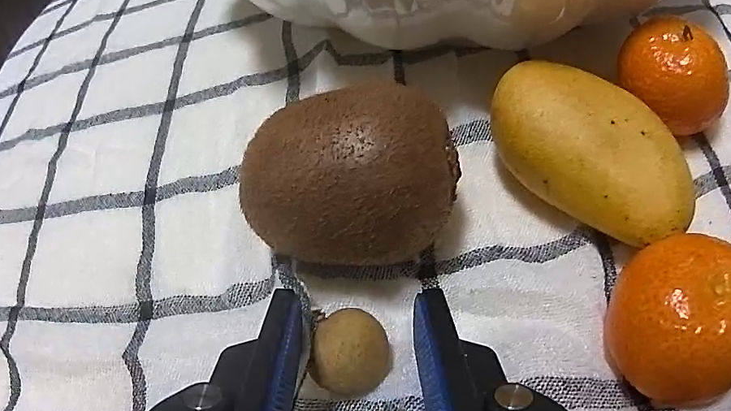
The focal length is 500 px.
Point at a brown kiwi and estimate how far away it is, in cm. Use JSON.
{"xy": [352, 173], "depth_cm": 12.6}
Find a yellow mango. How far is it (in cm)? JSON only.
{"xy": [577, 140], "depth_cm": 13.6}
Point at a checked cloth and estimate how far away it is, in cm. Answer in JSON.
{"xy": [89, 265], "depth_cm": 17.3}
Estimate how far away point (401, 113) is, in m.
0.134
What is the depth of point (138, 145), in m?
0.210
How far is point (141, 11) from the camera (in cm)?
29.1
